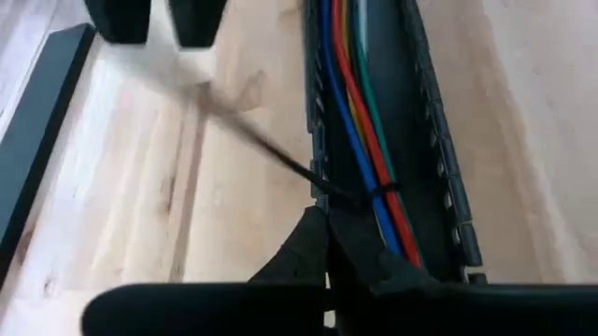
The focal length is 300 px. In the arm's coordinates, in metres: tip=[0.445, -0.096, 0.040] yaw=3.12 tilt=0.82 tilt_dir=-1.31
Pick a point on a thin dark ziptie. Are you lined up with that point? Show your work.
Thin dark ziptie: pixel (375, 190)
Spot straight below the gripper: (348, 245)
Offset right in the image ≈ 0.016 m
Offset up in the image ≈ 0.017 m
Image right, in the arm's axes = (cos(yaw), sin(yaw)) = (cos(3.12), sin(3.12)) = (-1.000, 0.022)
Image up, in the arm's axes = (-sin(yaw), cos(yaw)) = (-0.022, -1.000)
Move = offset right × image right + offset up × image up = 0.016 × (-1.000, 0.022) + 0.017 × (-0.022, -1.000) = (-0.016, -0.017) m
Goal = tip + move = (0.445, -0.096) + (-0.016, -0.017) = (0.429, -0.113) m
Length of the move = √((-0.016)² + (-0.017)²) = 0.023 m
Lined up (within 0.02 m)? 0.023 ≥ 0.02, so no
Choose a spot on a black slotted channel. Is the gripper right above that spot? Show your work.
Black slotted channel: pixel (434, 140)
Spot straight below the gripper: (348, 245)
Offset right in the image ≈ 0.044 m
Offset up in the image ≈ 0.040 m
Image right, in the arm's axes = (cos(yaw), sin(yaw)) = (cos(3.12), sin(3.12)) = (-1.000, 0.022)
Image up, in the arm's axes = (-sin(yaw), cos(yaw)) = (-0.022, -1.000)
Move = offset right × image right + offset up × image up = 0.044 × (-1.000, 0.022) + 0.040 × (-0.022, -1.000) = (-0.045, -0.039) m
Goal = tip + move = (0.445, -0.096) + (-0.045, -0.039) = (0.400, -0.135) m
Length of the move = √((-0.045)² + (-0.039)²) = 0.060 m
Lined up (within 0.02 m)? 0.060 ≥ 0.02, so no
